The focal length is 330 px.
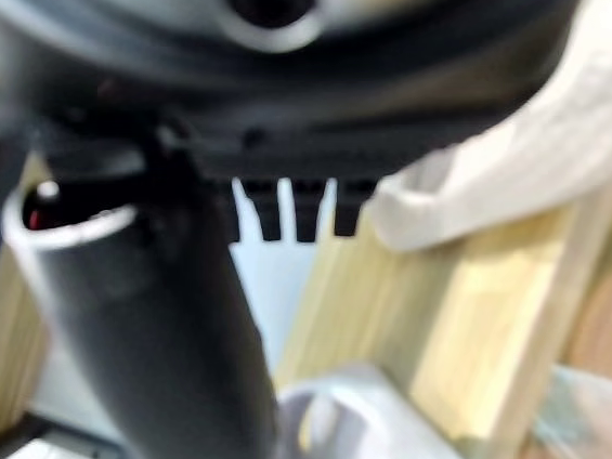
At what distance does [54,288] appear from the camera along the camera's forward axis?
5.7 centimetres

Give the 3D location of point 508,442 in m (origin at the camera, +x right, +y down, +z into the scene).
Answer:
(0.088, 0.092, 0.137)

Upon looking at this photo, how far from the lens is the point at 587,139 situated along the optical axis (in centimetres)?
10.6

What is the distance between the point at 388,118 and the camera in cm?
5.6

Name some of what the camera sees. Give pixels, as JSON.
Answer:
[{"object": "beige slipper", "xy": [567, 140]}]

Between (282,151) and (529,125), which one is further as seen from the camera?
(529,125)

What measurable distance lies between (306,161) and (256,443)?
0.081 meters

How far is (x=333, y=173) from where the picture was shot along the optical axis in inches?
2.74

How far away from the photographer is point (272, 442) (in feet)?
0.320

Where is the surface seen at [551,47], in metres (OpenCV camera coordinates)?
(0.037, -0.028, 0.051)

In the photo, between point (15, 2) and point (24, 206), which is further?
point (24, 206)

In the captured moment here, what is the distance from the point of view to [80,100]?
0.165ft

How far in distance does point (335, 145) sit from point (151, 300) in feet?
0.148

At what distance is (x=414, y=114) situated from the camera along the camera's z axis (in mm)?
56

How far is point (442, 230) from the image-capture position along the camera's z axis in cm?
19.5

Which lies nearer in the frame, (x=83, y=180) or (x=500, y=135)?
(x=83, y=180)

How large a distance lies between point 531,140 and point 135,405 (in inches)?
5.74
